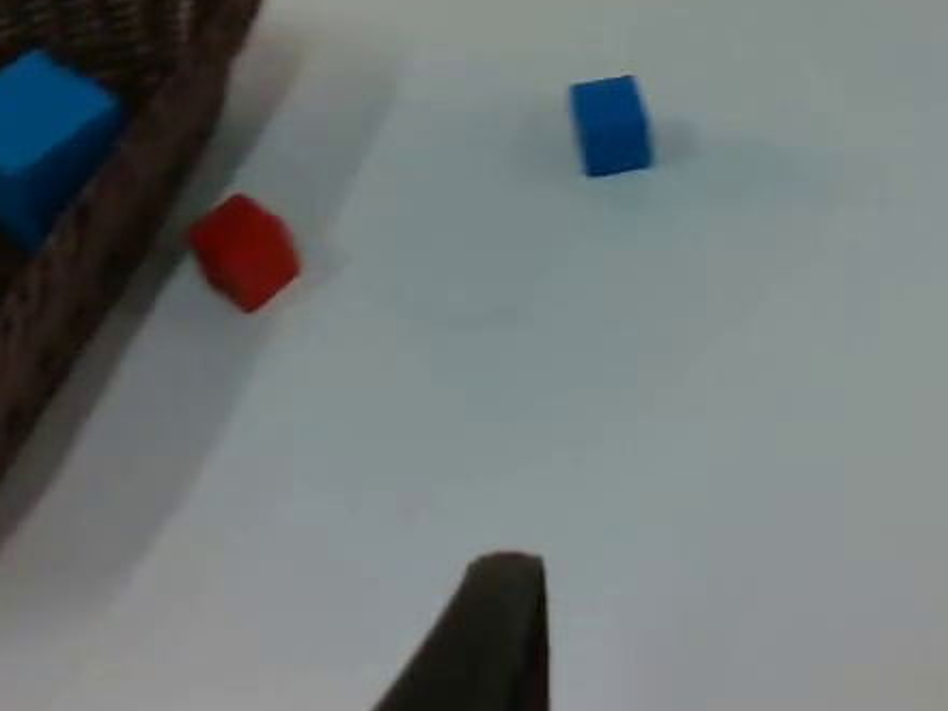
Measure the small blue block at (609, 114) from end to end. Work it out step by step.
Physical size: about 4.0 cm
Edge pixels: (604, 78), (619, 174)
Size in the image = sqrt((619 - 604)^2 + (174 - 78)^2) = 97 px
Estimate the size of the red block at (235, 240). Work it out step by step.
Physical size: about 4.1 cm
Edge pixels: (210, 209), (279, 292)
Size in the image = sqrt((279 - 210)^2 + (292 - 209)^2) = 108 px
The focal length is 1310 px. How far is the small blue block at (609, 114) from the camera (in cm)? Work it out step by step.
Distance from the camera = focal length * physical size / size in the image = 1310 * 4.0 / 97 = 54.0 cm
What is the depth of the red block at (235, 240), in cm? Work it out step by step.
Distance from the camera = focal length * physical size / size in the image = 1310 * 4.1 / 108 = 49.7 cm
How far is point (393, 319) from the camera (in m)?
0.51
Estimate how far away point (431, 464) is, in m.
0.46
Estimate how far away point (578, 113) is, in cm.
53.5
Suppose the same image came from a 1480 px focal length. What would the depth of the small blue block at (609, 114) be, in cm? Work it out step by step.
Distance from the camera = focal length * physical size / size in the image = 1480 * 4.0 / 97 = 61.0 cm
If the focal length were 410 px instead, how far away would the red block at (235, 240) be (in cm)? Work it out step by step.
Distance from the camera = focal length * physical size / size in the image = 410 * 4.1 / 108 = 15.6 cm
